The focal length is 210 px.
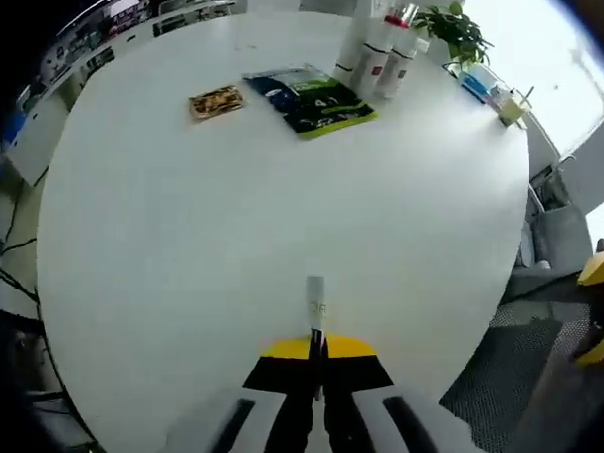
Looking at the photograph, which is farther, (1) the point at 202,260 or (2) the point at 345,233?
(2) the point at 345,233

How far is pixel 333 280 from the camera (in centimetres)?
13.6

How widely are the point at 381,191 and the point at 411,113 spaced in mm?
179

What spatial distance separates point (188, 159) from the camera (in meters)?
0.16

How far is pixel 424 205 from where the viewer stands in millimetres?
176

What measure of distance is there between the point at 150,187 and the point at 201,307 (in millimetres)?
109

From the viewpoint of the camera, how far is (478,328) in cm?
13.4

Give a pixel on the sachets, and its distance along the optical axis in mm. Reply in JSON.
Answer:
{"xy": [307, 97], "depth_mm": 211}

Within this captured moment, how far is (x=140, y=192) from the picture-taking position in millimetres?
139

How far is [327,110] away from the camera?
0.671 feet

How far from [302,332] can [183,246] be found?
97 millimetres

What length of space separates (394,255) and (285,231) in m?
0.08

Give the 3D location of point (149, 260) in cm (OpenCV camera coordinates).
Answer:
(-10.9, 2.2, 12.0)

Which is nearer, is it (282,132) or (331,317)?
(331,317)

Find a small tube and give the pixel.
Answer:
(315, 303)

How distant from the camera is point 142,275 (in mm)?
115

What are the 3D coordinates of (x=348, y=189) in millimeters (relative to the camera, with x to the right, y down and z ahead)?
(37, -30, 168)

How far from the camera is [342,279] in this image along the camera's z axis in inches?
5.40

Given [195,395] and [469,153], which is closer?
[195,395]
